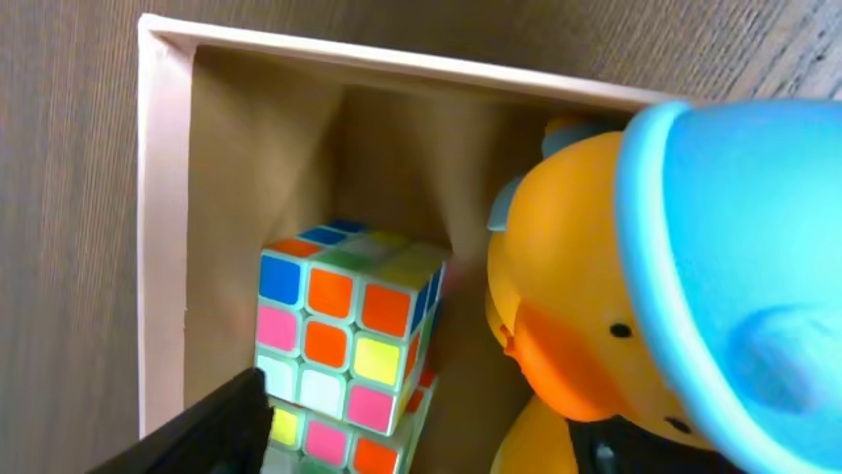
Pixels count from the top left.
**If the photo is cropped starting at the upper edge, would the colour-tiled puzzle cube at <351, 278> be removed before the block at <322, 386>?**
yes

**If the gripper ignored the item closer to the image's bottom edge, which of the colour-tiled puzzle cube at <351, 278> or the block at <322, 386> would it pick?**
the colour-tiled puzzle cube

